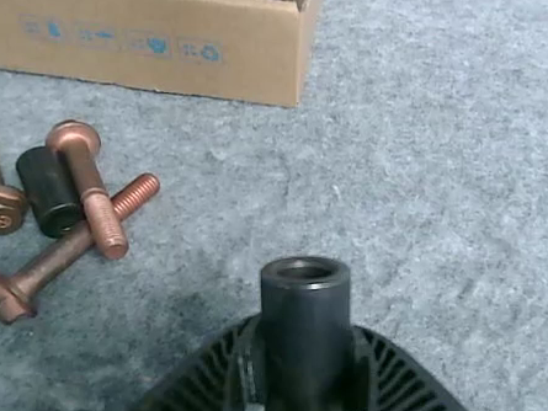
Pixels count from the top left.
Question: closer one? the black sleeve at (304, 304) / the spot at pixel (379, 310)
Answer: black sleeve at (304, 304)

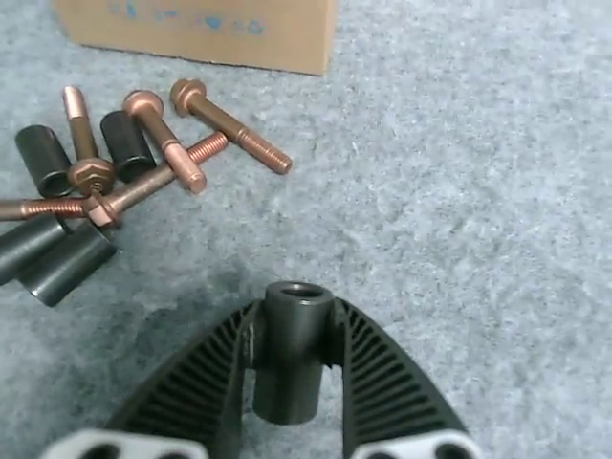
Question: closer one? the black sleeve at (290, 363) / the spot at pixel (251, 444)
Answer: black sleeve at (290, 363)

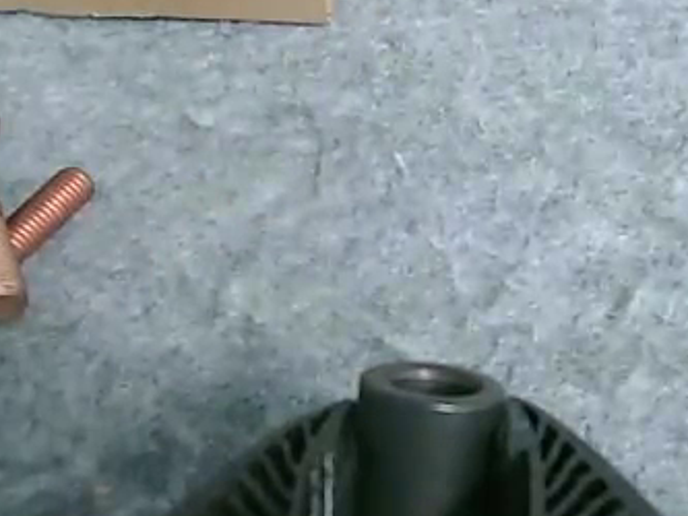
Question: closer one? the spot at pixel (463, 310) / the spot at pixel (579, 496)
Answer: spot at pixel (579, 496)

